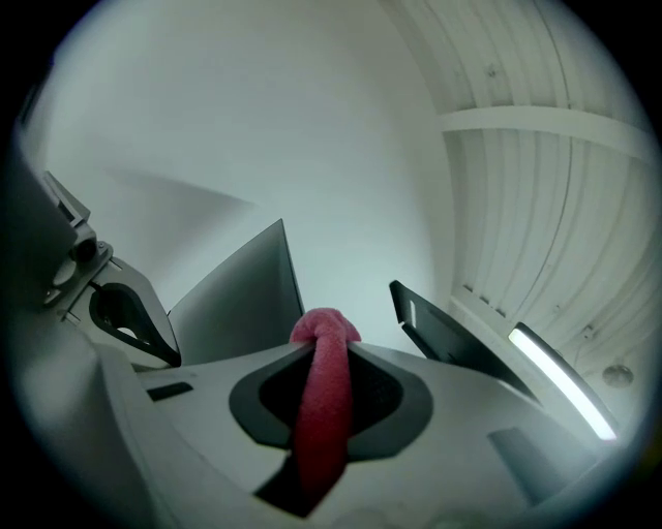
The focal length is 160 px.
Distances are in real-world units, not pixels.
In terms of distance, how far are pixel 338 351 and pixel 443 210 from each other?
1272mm

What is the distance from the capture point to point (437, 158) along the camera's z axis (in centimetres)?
76.3

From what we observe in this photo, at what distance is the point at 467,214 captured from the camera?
1.042 meters

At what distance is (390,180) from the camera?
29.67 inches

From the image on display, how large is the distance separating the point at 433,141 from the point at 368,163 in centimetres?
49.4

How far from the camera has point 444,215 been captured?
1011 mm

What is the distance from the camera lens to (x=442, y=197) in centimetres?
92.5

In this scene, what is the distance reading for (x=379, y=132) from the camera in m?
0.608

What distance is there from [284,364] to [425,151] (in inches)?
43.79

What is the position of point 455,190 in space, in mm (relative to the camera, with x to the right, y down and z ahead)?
(895, -557, 937)

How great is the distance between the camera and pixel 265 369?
0.062 m

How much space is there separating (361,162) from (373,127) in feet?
0.616

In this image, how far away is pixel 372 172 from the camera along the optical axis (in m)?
0.703

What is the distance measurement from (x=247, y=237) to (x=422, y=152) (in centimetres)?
104.2

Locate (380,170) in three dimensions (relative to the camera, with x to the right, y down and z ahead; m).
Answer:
(0.226, -0.479, 0.711)

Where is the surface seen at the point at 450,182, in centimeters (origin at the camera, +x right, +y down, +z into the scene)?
(80.8, -58.5, 88.4)

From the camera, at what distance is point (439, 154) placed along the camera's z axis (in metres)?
0.752
